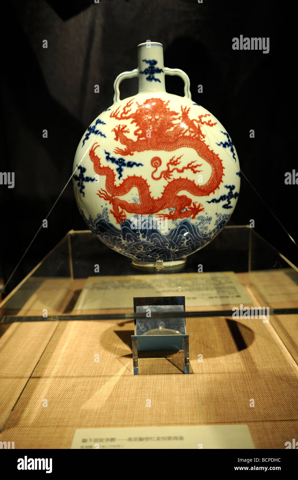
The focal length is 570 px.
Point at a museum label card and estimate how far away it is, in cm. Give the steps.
Position in the image: (166, 438)
Opposite edges: (72, 440), (250, 436)
Size in the image = sqrt((250 - 72)**2 + (440 - 436)**2) = 178 px
True size ~ 22.4 cm
Depth = focal length * true size / size in the image = 570 * 22.4 / 178 = 71.7 cm
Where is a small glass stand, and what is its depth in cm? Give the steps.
Position in the image: (160, 328)
Opposite edges: (156, 296), (185, 372)
Size in the image = sqrt((185 - 156)**2 + (372 - 296)**2) = 81 px
True size ~ 12.0 cm
Depth = focal length * true size / size in the image = 570 * 12.0 / 81 = 84.4 cm
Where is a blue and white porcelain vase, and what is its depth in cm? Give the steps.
Position in the image: (155, 171)
Opposite edges: (149, 42), (162, 265)
Size in the image = sqrt((162 - 149)**2 + (265 - 42)**2) = 223 px
True size ~ 30.1 cm
Depth = focal length * true size / size in the image = 570 * 30.1 / 223 = 76.9 cm
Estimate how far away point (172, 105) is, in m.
0.764
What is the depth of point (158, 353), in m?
0.893
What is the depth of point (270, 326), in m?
0.967
